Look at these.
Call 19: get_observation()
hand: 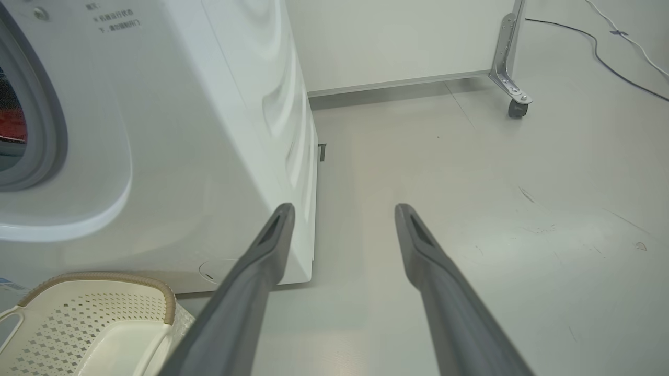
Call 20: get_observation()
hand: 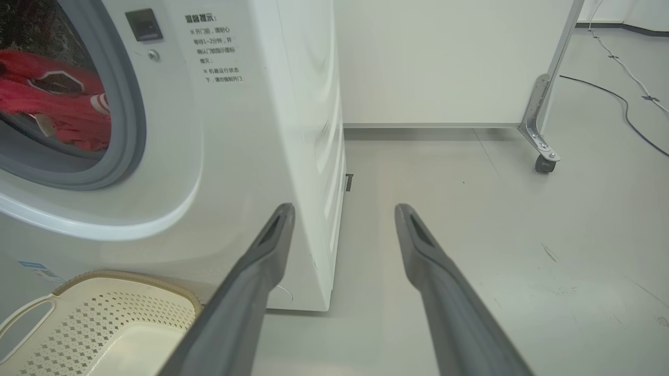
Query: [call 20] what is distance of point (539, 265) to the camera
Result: 0.508 m from the camera.
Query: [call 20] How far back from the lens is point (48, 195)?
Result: The depth is 0.327 m.
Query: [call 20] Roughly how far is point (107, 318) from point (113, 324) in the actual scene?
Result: About 0.017 m, straight-line.
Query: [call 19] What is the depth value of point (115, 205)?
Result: It's about 0.293 m away.
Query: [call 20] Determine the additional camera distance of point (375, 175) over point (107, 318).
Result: Something like 0.342 m.
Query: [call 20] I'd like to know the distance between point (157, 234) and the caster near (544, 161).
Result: The distance is about 0.918 m.
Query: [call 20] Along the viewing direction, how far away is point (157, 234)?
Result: 0.329 m.
